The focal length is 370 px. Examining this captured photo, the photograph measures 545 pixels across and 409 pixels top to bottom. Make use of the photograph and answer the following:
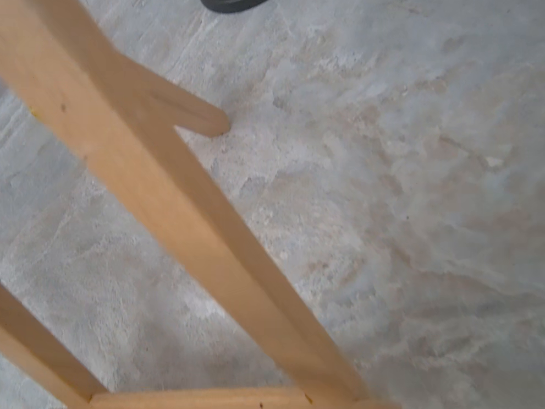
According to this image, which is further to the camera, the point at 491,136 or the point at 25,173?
the point at 25,173

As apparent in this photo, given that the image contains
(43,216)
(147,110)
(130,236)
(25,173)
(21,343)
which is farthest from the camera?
(25,173)

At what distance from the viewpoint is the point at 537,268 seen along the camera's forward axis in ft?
0.63

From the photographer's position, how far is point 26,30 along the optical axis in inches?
2.67

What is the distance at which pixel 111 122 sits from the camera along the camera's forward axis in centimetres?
7.8

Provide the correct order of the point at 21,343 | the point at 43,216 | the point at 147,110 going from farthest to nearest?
the point at 43,216, the point at 21,343, the point at 147,110

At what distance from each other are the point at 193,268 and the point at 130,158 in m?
0.04

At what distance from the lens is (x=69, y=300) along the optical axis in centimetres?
28.7

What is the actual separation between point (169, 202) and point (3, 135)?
1.492ft

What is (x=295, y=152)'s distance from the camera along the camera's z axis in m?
0.27

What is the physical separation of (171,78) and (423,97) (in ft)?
0.72

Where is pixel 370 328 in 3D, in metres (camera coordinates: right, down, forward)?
(0.052, 0.063, 0.205)

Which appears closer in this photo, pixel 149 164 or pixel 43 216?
pixel 149 164

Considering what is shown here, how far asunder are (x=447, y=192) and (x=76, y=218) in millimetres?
295

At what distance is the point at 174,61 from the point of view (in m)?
0.35

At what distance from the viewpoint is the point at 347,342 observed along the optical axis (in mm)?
206

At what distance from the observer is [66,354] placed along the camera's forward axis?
177 mm

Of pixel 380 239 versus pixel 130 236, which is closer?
pixel 380 239

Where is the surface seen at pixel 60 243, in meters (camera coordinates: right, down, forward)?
(-0.194, 0.033, 0.317)

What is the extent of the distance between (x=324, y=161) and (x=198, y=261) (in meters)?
0.16

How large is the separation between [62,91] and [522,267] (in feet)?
0.69

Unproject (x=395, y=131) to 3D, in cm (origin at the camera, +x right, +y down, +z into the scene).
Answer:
(7.5, -4.2, 24.5)

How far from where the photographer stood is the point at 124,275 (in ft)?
0.91
